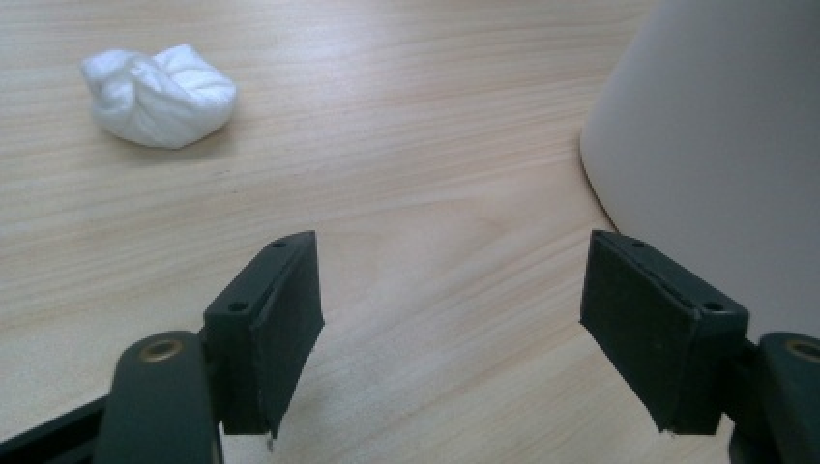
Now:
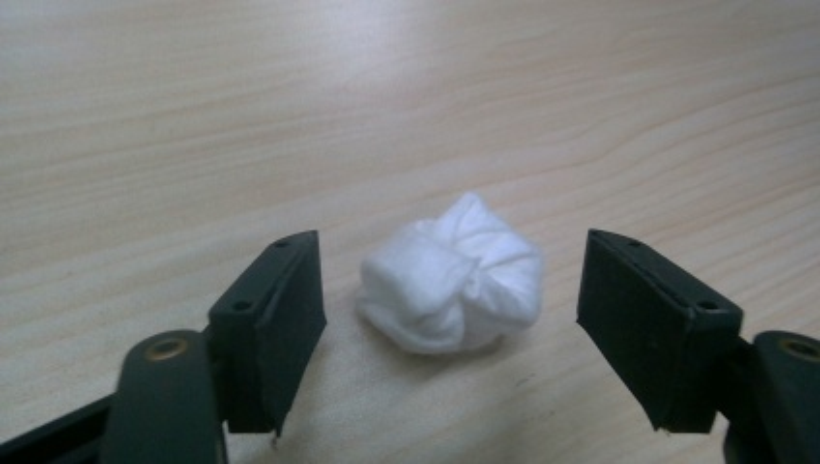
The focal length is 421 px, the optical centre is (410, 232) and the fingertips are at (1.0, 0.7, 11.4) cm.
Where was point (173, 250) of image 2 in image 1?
out of view
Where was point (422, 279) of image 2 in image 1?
[98, 61]
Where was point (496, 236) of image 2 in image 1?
[201, 72]
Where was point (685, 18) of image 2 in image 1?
out of view
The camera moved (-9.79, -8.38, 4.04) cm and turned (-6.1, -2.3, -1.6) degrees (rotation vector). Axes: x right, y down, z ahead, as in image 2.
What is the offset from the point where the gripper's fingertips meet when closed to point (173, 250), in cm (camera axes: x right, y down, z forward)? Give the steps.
Match in image 1: out of view, so can't triangulate
Depth ~ 12.1 cm
Right of the camera = (x - centre x) * depth / focal length = (173 - 410) * 12.1 / 421 = -6.8 cm
Down from the camera = (y - centre y) * depth / focal length = (250 - 232) * 12.1 / 421 = 0.5 cm
From the fingertips = (right, down, depth) - fingertips = (-6.8, 0.5, 12.1) - (1.0, 0.7, 11.4) = (-7.8, -0.2, 0.7) cm
Between the fingers? no
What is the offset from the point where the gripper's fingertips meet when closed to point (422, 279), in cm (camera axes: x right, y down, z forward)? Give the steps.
Match in image 1: (98, 61)
Lens distortion: small
With the camera's turn undone = (98, 61) rotated by (6.1, 2.3, 1.6) degrees = (114, 3)
Shift in x = 114 - 422 = -308 px
Pixels from centre = 114 - 410 = -296 px
Depth = (focal length * move right - pixels from centre * move ahead) / shift = (421 * (-9.79) - (-296) * 4.04) / (-308) = (-4121.59 - (-1195.84)) / (-308) = -2925.75 / (-308) = 9.5 cm
Right of the camera = (x - centre x) * depth / focal length = (422 - 410) * 9.5 / 421 = 0.3 cm
Down from the camera = (y - centre y) * depth / focal length = (279 - 232) * 9.5 / 421 = 1.1 cm
From the fingertips = (right, down, depth) - fingertips = (0.3, 1.1, 9.5) - (1.0, 0.7, 11.4) = (-0.7, 0.4, -1.9) cm
Between the fingers? yes
